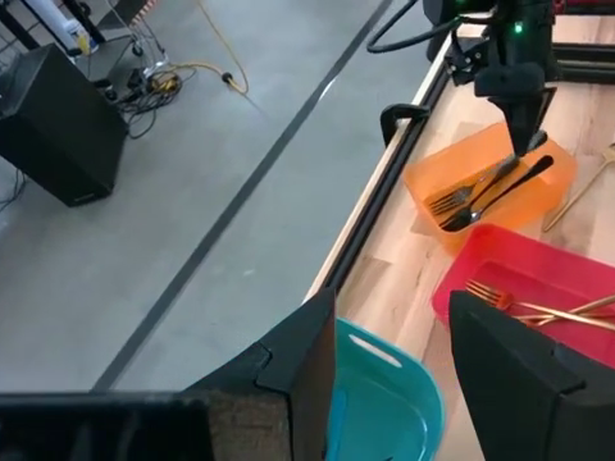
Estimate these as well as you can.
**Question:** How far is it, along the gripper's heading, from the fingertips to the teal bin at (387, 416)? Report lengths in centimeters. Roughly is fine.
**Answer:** 26 centimetres

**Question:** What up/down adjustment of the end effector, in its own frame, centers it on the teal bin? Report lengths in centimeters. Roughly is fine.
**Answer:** 28 centimetres down

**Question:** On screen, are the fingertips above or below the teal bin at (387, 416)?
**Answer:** above

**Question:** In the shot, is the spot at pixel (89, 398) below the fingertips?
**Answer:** yes

